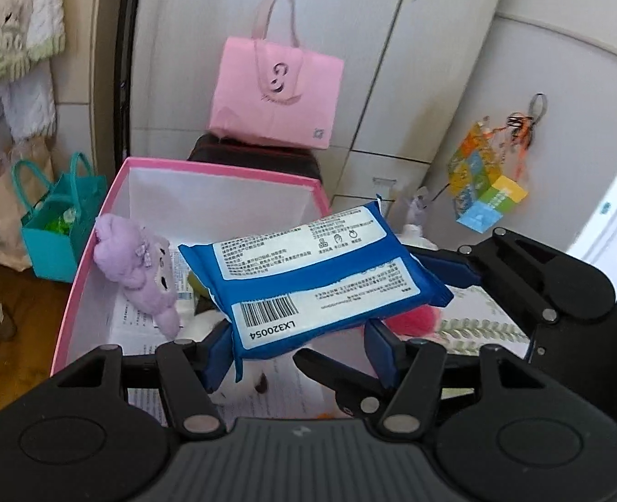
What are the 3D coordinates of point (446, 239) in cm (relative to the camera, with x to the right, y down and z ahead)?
(47.8, -3.9, 111.0)

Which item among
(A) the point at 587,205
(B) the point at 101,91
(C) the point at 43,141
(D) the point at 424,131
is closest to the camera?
(A) the point at 587,205

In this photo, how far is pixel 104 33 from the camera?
0.754 m

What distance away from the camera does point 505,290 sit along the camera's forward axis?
0.148 metres

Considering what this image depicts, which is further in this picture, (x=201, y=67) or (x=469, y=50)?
(x=469, y=50)

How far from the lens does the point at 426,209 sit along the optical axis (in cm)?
123.5

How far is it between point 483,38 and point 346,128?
23.33 inches

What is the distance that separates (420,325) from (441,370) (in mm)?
300

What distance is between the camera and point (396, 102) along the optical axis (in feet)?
3.268

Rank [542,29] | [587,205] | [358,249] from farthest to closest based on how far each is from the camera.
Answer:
[542,29], [587,205], [358,249]

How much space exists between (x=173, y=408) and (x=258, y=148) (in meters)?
0.862

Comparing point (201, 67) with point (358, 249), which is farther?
point (201, 67)

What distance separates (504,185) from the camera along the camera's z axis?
0.746 m

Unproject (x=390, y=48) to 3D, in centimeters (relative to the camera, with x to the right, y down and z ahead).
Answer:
(24.7, -59.6, 85.9)

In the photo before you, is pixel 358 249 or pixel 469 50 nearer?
pixel 358 249

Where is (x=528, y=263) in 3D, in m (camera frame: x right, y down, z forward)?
(0.116, 0.007, 0.152)

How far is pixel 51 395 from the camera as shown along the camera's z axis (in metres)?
0.058

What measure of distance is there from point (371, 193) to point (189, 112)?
0.704 meters

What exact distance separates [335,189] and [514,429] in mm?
1176

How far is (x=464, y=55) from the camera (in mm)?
905

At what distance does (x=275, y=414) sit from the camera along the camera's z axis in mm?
268

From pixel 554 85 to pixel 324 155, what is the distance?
76.0cm

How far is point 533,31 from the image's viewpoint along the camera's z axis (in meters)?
0.693
